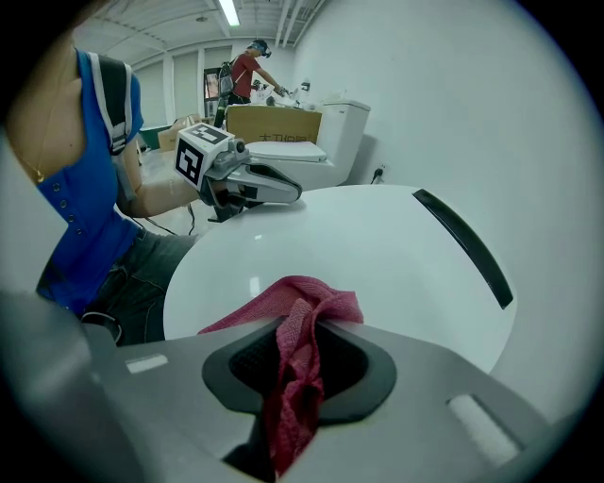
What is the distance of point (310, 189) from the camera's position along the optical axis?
0.787 m

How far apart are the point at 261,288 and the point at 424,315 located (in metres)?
0.184

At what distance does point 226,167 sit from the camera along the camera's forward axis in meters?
0.173

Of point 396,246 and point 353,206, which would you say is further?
point 353,206

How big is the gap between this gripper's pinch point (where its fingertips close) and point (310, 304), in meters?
0.016

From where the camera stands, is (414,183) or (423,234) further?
(414,183)

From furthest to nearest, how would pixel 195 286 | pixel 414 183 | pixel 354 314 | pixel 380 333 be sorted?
pixel 414 183
pixel 195 286
pixel 354 314
pixel 380 333

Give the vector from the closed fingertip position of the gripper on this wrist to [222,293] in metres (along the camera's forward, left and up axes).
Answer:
(0.025, 0.075, 0.001)

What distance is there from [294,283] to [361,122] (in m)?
0.800

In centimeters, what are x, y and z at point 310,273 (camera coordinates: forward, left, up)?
(15.4, -1.1, -3.3)

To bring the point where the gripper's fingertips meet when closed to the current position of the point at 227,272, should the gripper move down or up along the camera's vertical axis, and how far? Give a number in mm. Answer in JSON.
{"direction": "up", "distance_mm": 21}

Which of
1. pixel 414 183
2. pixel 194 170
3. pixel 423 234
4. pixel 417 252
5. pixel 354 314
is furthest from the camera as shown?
pixel 414 183

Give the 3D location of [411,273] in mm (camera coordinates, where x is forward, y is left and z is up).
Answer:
(154, -141, -38)

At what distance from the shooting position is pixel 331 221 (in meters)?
0.210

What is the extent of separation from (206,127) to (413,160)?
70.3 cm

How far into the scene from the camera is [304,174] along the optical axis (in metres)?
0.709

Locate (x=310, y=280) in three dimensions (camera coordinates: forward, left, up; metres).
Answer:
(0.117, -0.008, -0.031)

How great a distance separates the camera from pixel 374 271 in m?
0.157

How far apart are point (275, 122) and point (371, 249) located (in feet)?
3.559

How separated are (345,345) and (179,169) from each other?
27.6cm

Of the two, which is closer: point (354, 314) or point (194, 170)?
point (354, 314)

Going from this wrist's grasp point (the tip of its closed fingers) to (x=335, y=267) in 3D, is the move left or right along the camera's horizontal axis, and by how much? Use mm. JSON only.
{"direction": "right", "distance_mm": 47}

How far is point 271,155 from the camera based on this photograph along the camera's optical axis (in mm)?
608

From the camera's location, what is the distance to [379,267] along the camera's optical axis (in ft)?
0.526

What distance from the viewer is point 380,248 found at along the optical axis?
7.03 inches

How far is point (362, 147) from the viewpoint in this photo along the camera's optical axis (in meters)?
0.721

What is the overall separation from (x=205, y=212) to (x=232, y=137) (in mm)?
1036
